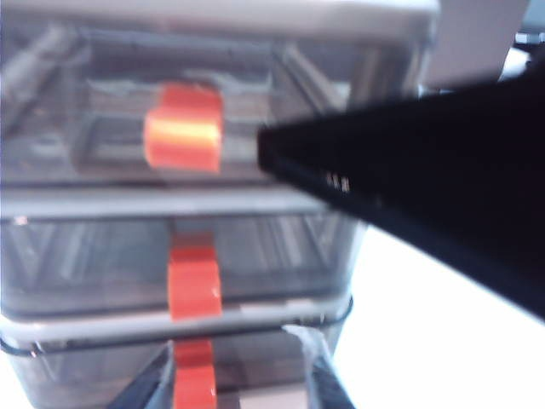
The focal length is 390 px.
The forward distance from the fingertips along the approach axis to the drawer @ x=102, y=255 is 4 cm.
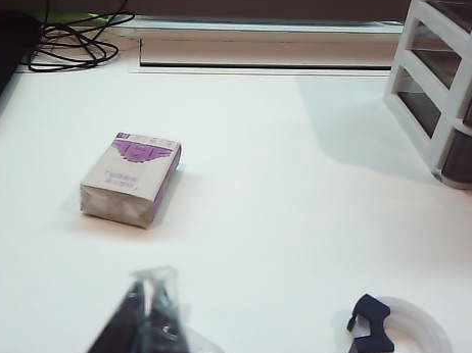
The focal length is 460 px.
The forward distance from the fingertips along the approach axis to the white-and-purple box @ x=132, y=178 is 21 cm.
